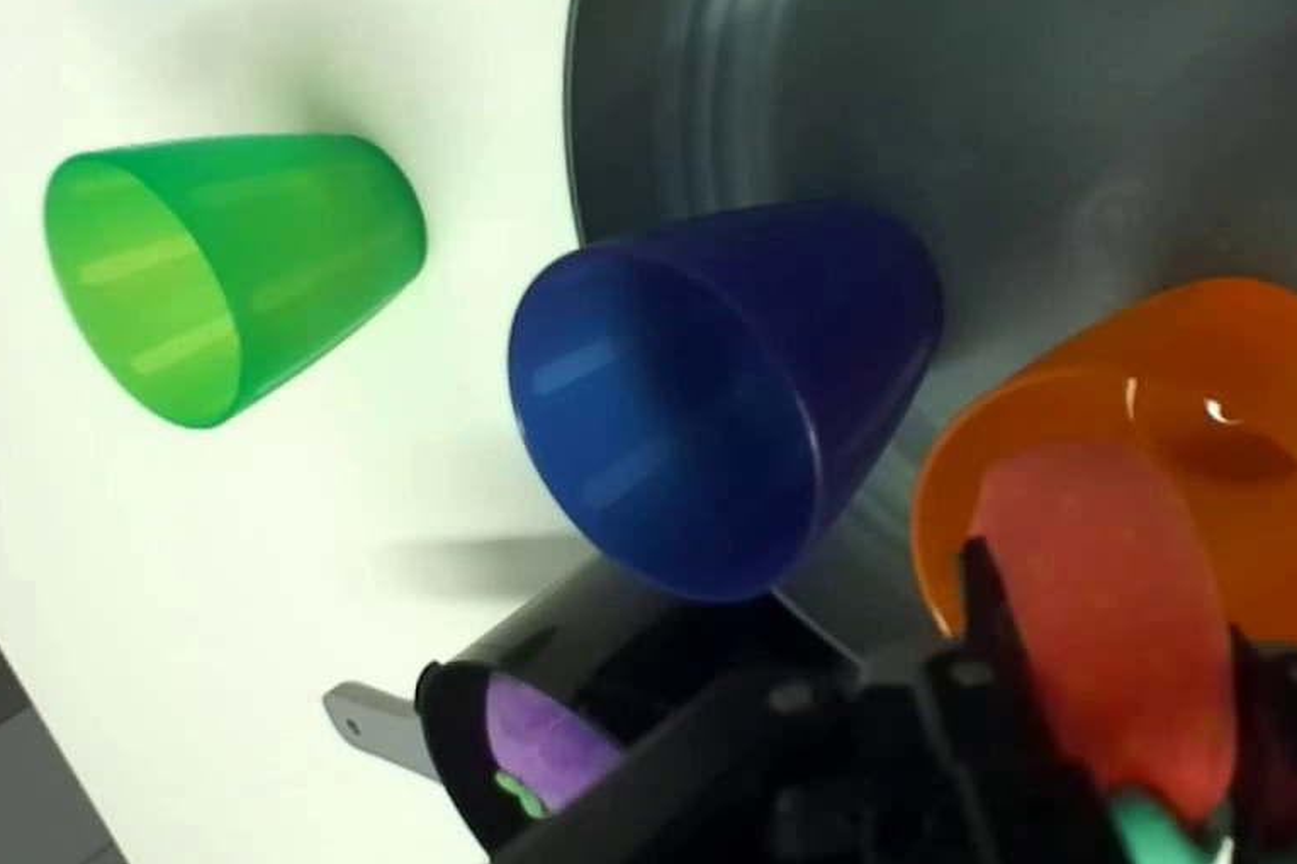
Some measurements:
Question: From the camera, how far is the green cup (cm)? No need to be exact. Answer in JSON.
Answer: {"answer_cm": 32}

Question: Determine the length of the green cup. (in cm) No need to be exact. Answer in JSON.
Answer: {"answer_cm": 10}

